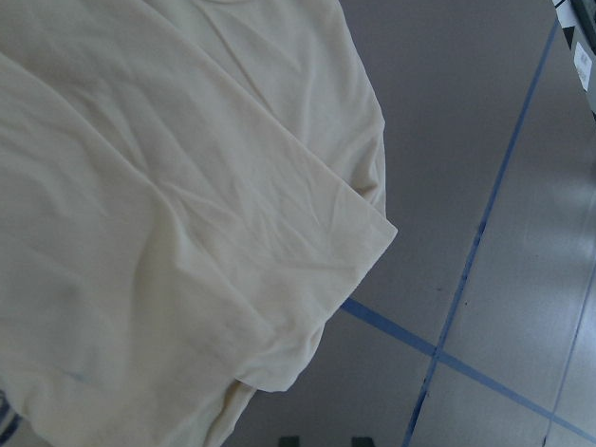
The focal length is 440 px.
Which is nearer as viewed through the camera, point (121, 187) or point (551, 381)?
point (121, 187)

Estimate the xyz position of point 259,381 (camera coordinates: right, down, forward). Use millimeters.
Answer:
(-21, 88, 245)

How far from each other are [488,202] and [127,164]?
0.361 metres

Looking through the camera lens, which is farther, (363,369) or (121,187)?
(363,369)

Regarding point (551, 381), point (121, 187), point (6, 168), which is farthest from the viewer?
point (551, 381)

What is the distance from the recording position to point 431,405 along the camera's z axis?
1.339 feet

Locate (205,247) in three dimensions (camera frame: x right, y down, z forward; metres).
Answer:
(-0.047, 0.012, 0.224)

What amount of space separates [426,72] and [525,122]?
0.196 metres

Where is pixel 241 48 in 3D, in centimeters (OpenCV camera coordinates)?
(-2.9, -9.1, 23.0)

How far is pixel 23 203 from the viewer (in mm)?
169

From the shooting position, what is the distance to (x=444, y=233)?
0.390m

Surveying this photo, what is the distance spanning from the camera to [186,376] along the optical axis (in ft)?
0.733

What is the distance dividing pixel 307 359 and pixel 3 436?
15.1 centimetres

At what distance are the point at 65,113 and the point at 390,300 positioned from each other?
0.260m

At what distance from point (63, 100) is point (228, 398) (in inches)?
6.76

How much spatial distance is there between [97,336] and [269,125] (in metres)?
0.136

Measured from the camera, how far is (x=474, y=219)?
425mm

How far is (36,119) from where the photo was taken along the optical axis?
0.556 ft

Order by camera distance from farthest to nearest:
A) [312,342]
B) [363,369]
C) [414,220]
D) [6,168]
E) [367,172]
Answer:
[414,220] > [363,369] > [367,172] > [312,342] > [6,168]

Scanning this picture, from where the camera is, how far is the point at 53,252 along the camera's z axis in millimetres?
178

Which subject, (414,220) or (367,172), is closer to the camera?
(367,172)

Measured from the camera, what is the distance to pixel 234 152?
0.231 meters

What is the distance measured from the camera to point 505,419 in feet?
1.765
